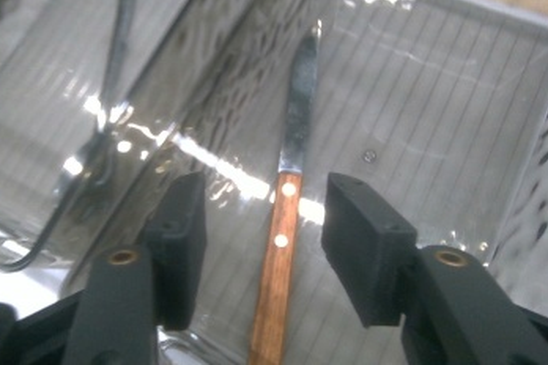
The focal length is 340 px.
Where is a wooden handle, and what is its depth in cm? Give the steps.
Location: (282, 247)
Edge pixels: (263, 268), (290, 271)
Size in the image = √((290 - 263)² + (271 - 268)²) = 27 px
Actual size ≈ 1.4 cm
Distance from the camera = focal length × actual size / size in the image = 340 × 1.4 / 27 = 17.6 cm
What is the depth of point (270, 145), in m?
0.20
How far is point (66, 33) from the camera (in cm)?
24.0
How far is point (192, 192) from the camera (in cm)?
9.2
